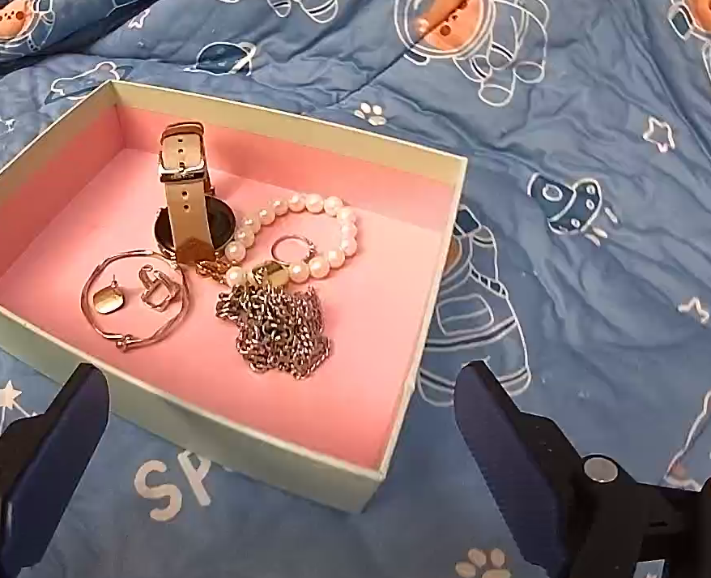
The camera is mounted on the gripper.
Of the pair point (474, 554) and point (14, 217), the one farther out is point (14, 217).
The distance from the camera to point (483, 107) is 29.0 centimeters.
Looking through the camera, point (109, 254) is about 22.1 centimeters away.
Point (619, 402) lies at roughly 19.8 centimeters from the camera.
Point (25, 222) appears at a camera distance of 20.7 centimeters.
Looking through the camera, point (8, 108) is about 27.1 centimeters away.
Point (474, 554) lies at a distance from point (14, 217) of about 24.8 centimeters.
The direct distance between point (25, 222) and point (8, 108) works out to 13.8 centimeters.
